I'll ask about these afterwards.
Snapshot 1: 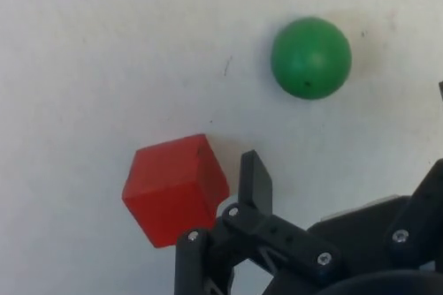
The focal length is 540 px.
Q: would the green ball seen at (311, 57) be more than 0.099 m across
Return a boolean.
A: False
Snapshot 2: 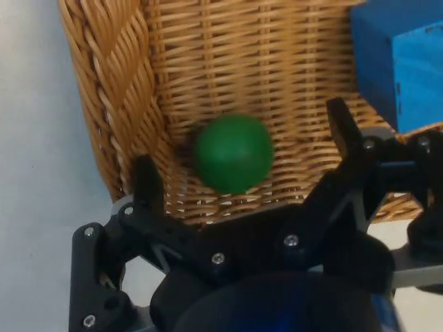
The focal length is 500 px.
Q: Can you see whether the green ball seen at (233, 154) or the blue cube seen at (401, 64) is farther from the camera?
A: The green ball.
